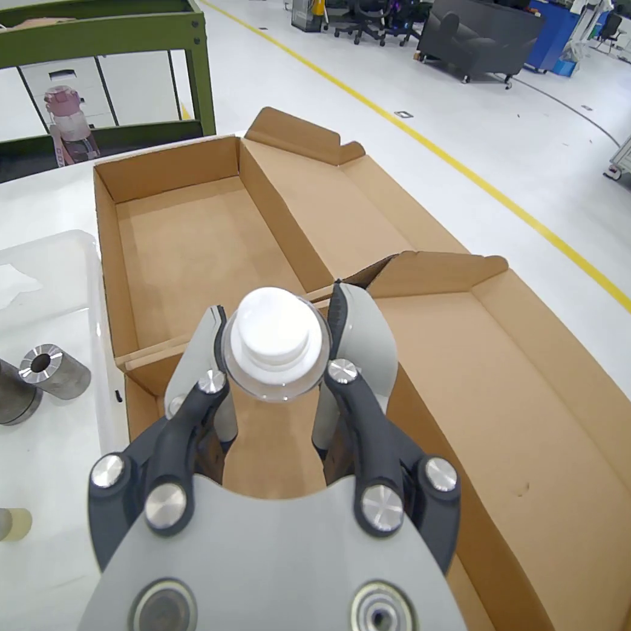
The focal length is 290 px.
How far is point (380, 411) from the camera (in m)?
0.078
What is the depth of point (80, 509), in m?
0.235
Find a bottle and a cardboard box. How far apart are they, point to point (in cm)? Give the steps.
Bottle: at (62, 100), depth ≈ 64.9 cm
Cardboard box: at (572, 535), depth ≈ 19.1 cm
Offset across the image ≈ 101.1 cm
Depth offset = 64.9 - 19.1 = 45.8 cm
Straight-line distance = √(offset across the image² + depth offset²) = √(101.1² + 45.8²) = 111.0 cm
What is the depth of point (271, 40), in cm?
301.7
